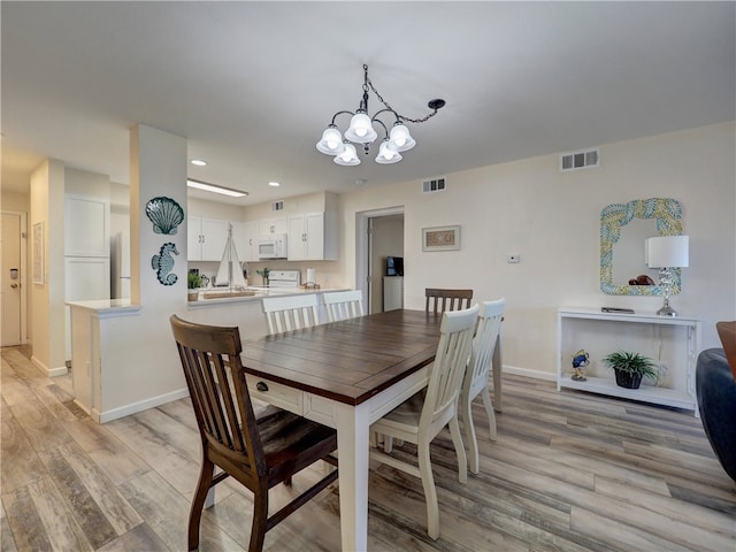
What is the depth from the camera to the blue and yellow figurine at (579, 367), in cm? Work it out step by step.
Opposite edges: (582, 349), (576, 381)
True span across the view ≈ 31.6 cm
Apparent span = √((582 − 576)² + (381 − 349)²) = 33 px
Focal length ≈ 320 px
Distance = focal length × true span / apparent span = 320 × 31.6 / 33 = 306.4 cm
